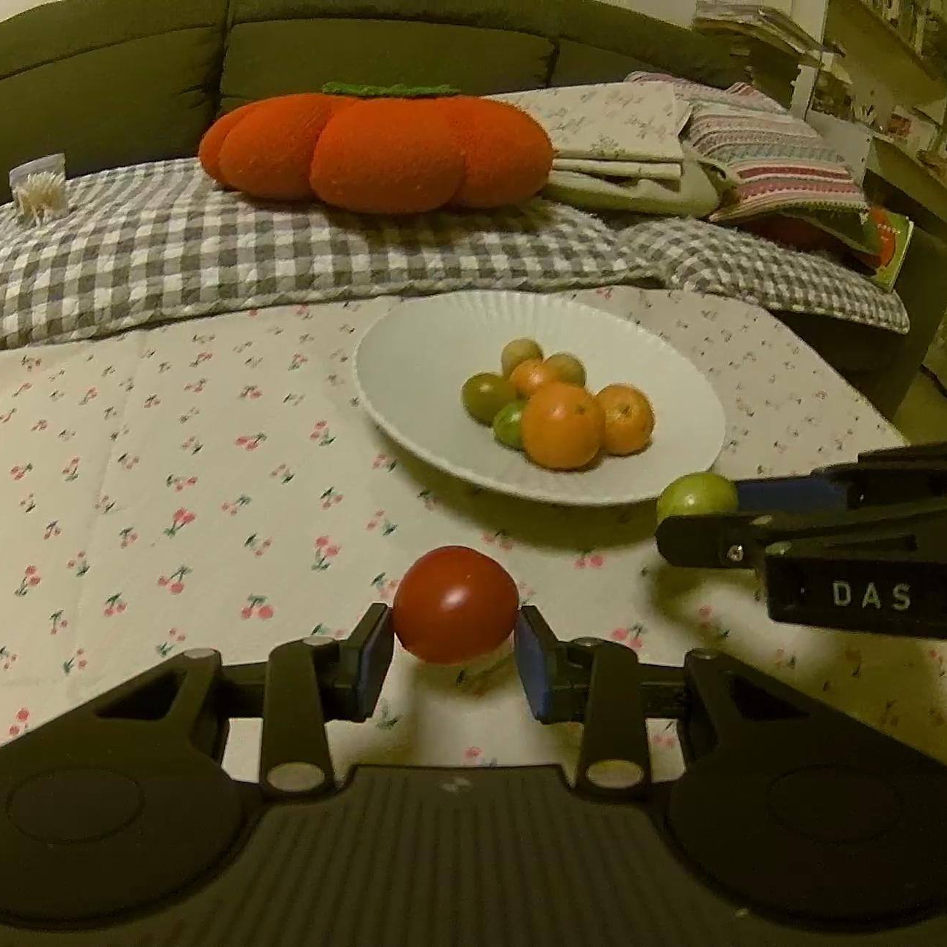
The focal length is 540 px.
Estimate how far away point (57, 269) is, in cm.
33.4
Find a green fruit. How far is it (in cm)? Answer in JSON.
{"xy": [697, 496], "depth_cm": 18.3}
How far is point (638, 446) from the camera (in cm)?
27.5
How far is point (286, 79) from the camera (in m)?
0.68
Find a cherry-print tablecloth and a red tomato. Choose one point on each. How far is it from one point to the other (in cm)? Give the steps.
Cherry-print tablecloth: pixel (135, 496), depth ≈ 24.9 cm
Red tomato: pixel (457, 605), depth ≈ 14.3 cm
Gap in the image plane ≈ 17.0 cm
Depth gap = 24.9 − 14.3 = 10.6 cm
Distance = √(gap in the image plane² + depth gap²) = √(17.0² + 10.6²) = 20.0 cm
